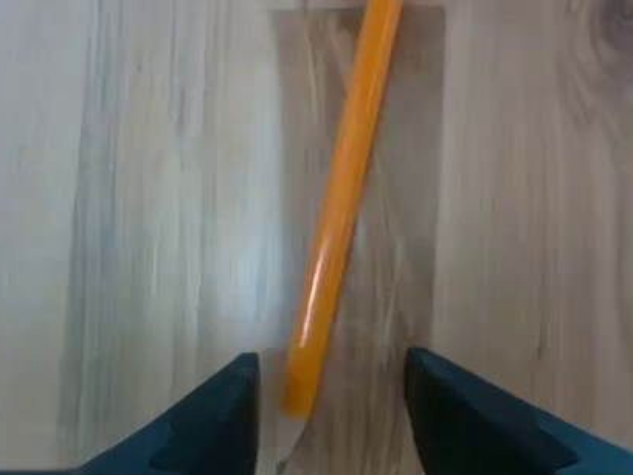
Depth aside, aligning with the long orange wooden pencil near x=335, y=233 needs a move of 0.1 inches to the right and 1.1 inches up.
